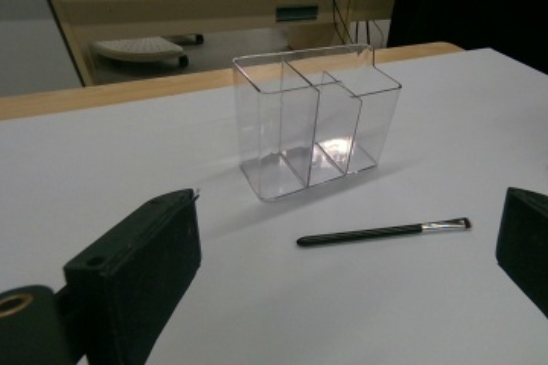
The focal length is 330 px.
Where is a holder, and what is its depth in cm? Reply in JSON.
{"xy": [317, 96], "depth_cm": 23.2}
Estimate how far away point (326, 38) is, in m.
1.77
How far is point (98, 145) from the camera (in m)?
0.32
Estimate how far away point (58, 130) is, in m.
0.33
